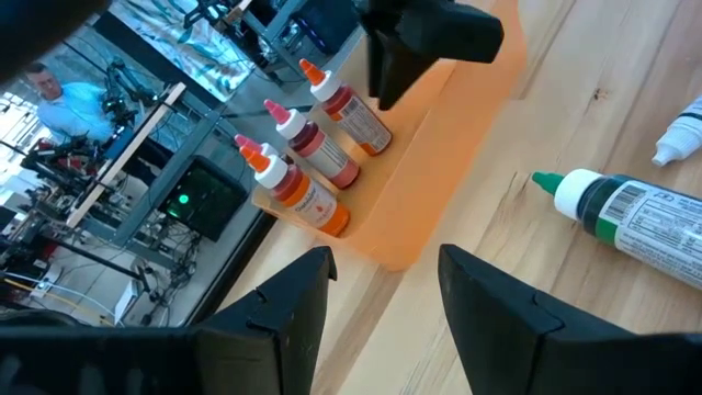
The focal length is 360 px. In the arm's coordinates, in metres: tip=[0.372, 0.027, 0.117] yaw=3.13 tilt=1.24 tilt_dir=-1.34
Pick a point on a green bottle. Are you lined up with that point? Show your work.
Green bottle: pixel (614, 209)
Spot straight below the gripper: (520, 385)
Error right in the picture ~ 0.075 m
Error up in the picture ~ 0.050 m
Picture right, in the arm's axes = (cos(yaw), sin(yaw)) = (cos(3.13), sin(3.13)) = (-1.000, 0.012)
Picture up, in the arm's axes = (-sin(yaw), cos(yaw)) = (-0.012, -1.000)
Move = error right * picture right + error up * picture up = 0.075 * (-1.000, 0.012) + 0.050 * (-0.012, -1.000) = (-0.076, -0.049) m
Target = tip + move = (0.372, 0.027) + (-0.076, -0.049) = (0.296, -0.022) m
Length of the move = sqrt((-0.076)**2 + (-0.049)**2) = 0.090 m
Lined up (within 0.02 m)? 0.090 >= 0.02, so no
